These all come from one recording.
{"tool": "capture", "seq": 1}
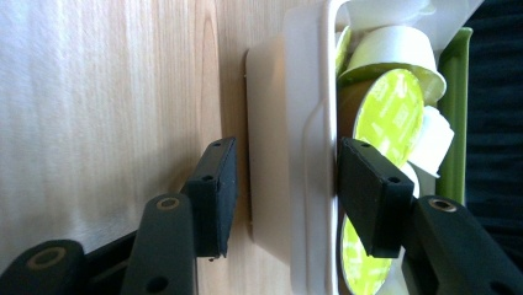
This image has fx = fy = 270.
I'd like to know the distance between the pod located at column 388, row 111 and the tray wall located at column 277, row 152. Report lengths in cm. 5.1 centimeters.
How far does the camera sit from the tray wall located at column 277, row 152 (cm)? 12.2 centimeters.
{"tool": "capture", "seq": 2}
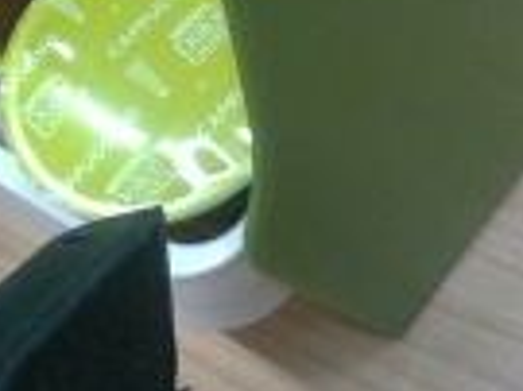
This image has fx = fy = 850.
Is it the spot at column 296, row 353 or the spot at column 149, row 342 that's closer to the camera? The spot at column 149, row 342.
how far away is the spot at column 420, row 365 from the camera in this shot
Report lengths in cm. 18.4 centimeters.
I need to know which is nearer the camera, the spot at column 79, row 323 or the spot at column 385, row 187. The spot at column 79, row 323.
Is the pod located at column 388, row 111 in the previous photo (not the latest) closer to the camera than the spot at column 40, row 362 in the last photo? No.
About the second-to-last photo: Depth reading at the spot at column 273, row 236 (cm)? 13.7 centimeters.
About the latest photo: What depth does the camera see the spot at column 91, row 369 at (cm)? 7.6 centimeters.
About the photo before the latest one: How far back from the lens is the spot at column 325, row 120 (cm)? 10.1 centimeters.
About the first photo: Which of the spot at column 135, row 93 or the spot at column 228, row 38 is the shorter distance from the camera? The spot at column 135, row 93.
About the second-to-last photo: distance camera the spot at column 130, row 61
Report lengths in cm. 8.3 centimeters.
